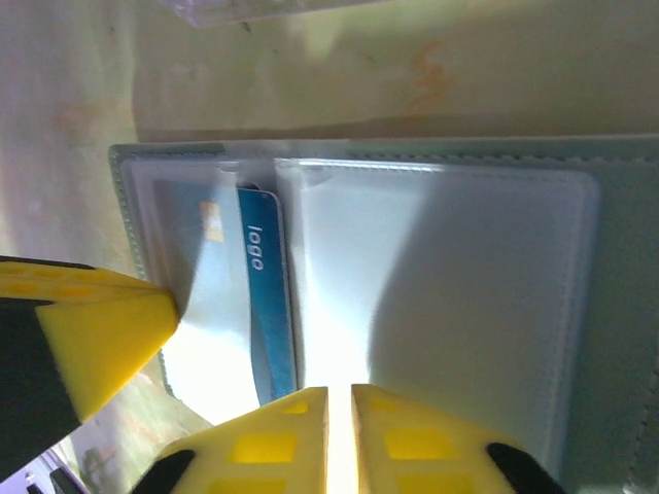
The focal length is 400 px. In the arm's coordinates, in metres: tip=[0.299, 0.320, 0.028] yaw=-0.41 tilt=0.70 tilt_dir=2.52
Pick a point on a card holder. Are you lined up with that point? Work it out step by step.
Card holder: pixel (622, 309)
Spot straight below the gripper: (367, 381)
Offset right in the picture ≈ 0.048 m
Offset up in the picture ≈ 0.033 m
Picture right, in the arm's axes = (cos(yaw), sin(yaw)) = (cos(-0.41), sin(-0.41)) = (0.917, -0.399)
Picture up, in the arm's axes = (-sin(yaw), cos(yaw)) = (0.399, 0.917)
Move = offset right * picture right + offset up * picture up = 0.048 * (0.917, -0.399) + 0.033 * (0.399, 0.917) = (0.057, 0.011) m
Goal = tip + move = (0.299, 0.320) + (0.057, 0.011) = (0.356, 0.331) m
Distance to move = sqrt(0.057^2 + 0.011^2) = 0.058 m
Lined up (within 0.02 m)? 0.058 >= 0.02, so no
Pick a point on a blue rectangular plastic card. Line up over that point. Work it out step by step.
Blue rectangular plastic card: pixel (263, 278)
Spot straight below the gripper: (367, 381)
Offset right in the picture ≈ -0.029 m
Offset up in the picture ≈ 0.023 m
Picture right, in the arm's axes = (cos(yaw), sin(yaw)) = (cos(-0.41), sin(-0.41)) = (0.917, -0.399)
Picture up, in the arm's axes = (-sin(yaw), cos(yaw)) = (0.399, 0.917)
Move = offset right * picture right + offset up * picture up = -0.029 * (0.917, -0.399) + 0.023 * (0.399, 0.917) = (-0.017, 0.033) m
Goal = tip + move = (0.299, 0.320) + (-0.017, 0.033) = (0.282, 0.353) m
Distance to move = sqrt((-0.017)^2 + 0.033^2) = 0.037 m
Lined up to begin with (within 0.02 m)? 0.037 >= 0.02, so no
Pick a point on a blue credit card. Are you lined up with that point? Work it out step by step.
Blue credit card: pixel (259, 298)
Spot straight below the gripper: (367, 381)
Offset right in the picture ≈ -0.031 m
Offset up in the picture ≈ 0.017 m
Picture right, in the arm's axes = (cos(yaw), sin(yaw)) = (cos(-0.41), sin(-0.41)) = (0.917, -0.399)
Picture up, in the arm's axes = (-sin(yaw), cos(yaw)) = (0.399, 0.917)
Move = offset right * picture right + offset up * picture up = -0.031 * (0.917, -0.399) + 0.017 * (0.399, 0.917) = (-0.022, 0.028) m
Goal = tip + move = (0.299, 0.320) + (-0.022, 0.028) = (0.277, 0.348) m
Distance to move = sqrt((-0.022)^2 + 0.028^2) = 0.036 m
Lined up (within 0.02 m)? 0.036 >= 0.02, so no
